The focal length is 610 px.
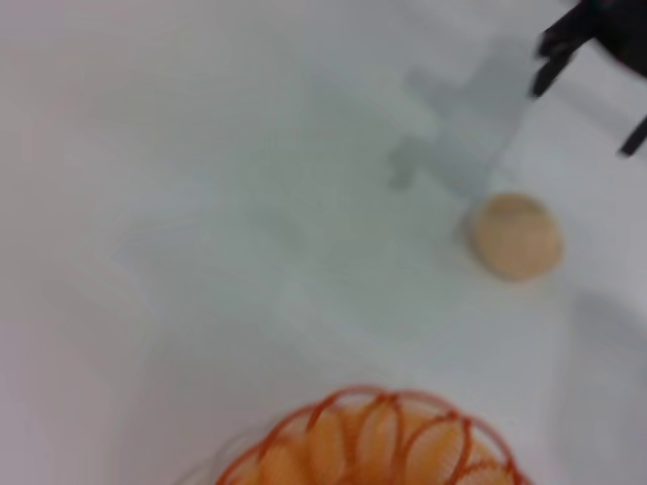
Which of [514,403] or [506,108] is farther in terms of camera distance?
[506,108]

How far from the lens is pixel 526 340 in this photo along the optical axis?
420mm

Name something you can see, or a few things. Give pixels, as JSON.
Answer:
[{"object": "pastry", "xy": [515, 234]}]

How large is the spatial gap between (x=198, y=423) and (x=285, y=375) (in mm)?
55

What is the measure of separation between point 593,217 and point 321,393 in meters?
0.33

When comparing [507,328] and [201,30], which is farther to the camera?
[201,30]

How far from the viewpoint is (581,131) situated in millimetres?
630

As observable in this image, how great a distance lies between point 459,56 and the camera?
64.0 centimetres

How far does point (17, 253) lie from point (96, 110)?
12.5 centimetres

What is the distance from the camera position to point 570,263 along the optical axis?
49.0 cm

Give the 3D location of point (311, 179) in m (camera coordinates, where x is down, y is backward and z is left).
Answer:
(-0.047, -0.442, 0.004)

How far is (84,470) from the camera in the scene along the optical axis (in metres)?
0.27

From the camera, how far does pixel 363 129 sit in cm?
50.1

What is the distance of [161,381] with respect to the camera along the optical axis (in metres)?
0.31

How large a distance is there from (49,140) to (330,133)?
0.667 ft

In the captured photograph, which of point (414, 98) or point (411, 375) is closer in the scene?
point (411, 375)

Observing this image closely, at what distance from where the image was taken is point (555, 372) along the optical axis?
16.20 inches

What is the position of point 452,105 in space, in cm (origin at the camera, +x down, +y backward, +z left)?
(-13.0, -57.4, -12.6)
